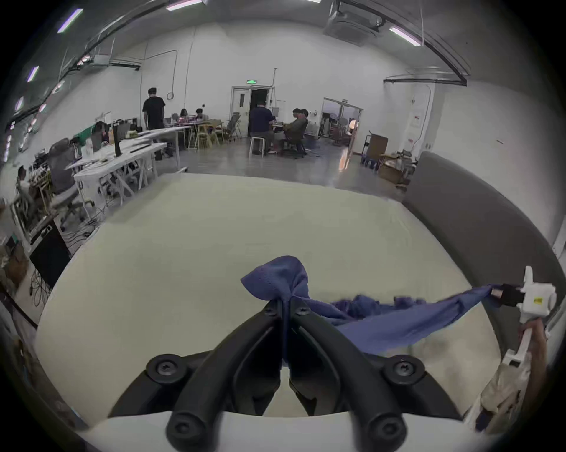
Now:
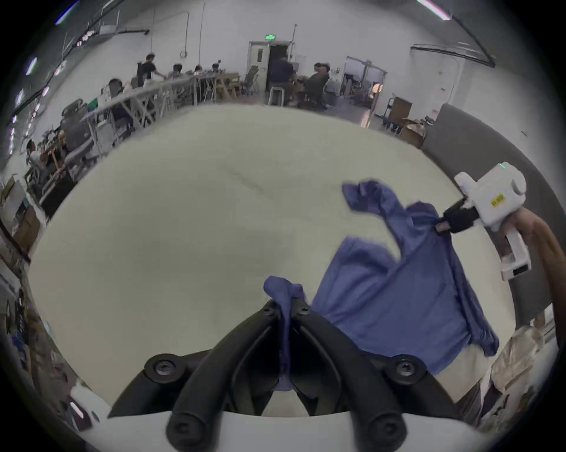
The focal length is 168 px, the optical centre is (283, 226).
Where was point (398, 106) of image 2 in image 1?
[375, 143]
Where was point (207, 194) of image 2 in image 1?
[193, 330]
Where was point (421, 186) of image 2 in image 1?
[397, 266]
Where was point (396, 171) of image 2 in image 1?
[372, 256]
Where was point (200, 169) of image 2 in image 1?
[181, 294]
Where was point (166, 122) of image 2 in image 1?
[145, 199]
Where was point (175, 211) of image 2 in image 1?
[169, 345]
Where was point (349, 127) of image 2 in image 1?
[326, 197]
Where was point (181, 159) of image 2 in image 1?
[161, 274]
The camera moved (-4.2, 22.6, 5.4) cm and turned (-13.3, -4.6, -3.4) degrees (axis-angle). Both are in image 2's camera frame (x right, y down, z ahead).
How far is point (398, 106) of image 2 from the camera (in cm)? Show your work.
Same point in image 1: (375, 143)
Lens distortion: too large to triangulate
Estimated depth ~ 333.2 cm
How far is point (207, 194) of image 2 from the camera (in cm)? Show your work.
Same point in image 1: (193, 330)
Lens distortion: too large to triangulate
Estimated depth ~ 33.1 cm
